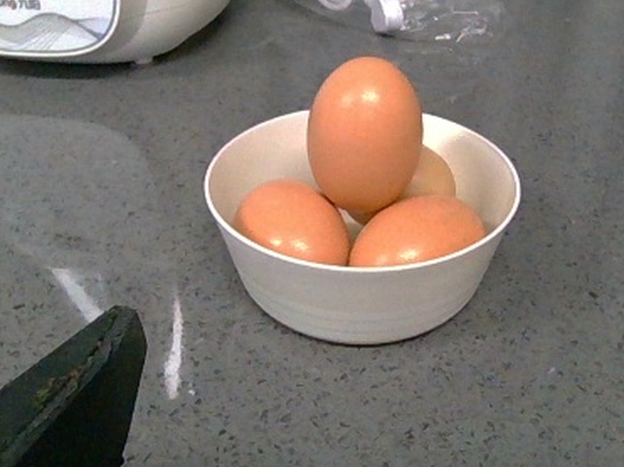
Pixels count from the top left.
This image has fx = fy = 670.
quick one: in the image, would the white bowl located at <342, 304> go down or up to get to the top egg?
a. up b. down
a. up
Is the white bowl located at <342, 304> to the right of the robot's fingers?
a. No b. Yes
a. No
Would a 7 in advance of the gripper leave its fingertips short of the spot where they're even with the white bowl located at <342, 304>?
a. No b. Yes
a. No
